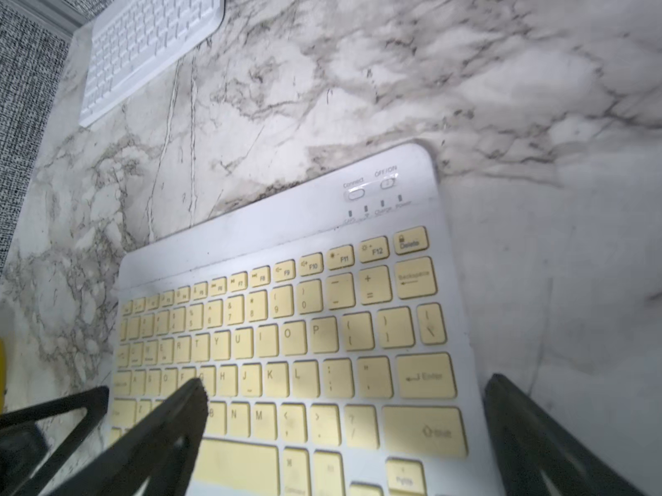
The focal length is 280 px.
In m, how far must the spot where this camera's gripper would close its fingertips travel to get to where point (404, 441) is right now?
0.03

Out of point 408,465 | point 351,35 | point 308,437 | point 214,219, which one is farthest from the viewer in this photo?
point 214,219

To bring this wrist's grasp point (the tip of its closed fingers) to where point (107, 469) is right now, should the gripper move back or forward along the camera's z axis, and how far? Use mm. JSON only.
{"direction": "back", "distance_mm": 33}

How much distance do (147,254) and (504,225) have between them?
228 mm

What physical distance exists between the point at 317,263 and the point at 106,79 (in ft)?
1.14

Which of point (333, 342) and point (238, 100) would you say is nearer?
point (333, 342)

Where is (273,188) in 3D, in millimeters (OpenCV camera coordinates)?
(-32, -31, 158)

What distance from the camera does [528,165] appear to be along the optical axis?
9.5 centimetres

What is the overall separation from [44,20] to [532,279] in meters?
0.72

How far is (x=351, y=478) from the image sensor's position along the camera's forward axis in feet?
0.36

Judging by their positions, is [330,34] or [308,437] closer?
[308,437]

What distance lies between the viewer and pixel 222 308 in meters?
0.16

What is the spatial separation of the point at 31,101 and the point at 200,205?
494mm

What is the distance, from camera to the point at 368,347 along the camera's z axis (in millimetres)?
114

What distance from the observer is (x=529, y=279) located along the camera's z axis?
0.295ft

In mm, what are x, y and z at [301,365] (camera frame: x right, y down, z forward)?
(-13, 50, 129)

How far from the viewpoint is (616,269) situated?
79 millimetres

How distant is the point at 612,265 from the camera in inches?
3.15

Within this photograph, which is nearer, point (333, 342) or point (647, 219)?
point (647, 219)

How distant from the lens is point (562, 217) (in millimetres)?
88

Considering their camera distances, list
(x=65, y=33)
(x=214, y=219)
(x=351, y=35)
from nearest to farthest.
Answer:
(x=351, y=35) < (x=214, y=219) < (x=65, y=33)

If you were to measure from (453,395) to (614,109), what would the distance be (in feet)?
0.34

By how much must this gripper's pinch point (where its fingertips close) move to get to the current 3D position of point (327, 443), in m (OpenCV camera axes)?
(-0.006, 0.027, 0.021)

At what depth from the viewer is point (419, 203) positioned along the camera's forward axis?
113 millimetres

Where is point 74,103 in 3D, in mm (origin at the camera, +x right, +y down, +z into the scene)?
(-320, -169, 357)

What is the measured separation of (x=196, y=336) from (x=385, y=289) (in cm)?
11.9

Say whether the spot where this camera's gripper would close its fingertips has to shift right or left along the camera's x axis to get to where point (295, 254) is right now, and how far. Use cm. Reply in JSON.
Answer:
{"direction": "left", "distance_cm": 2.3}
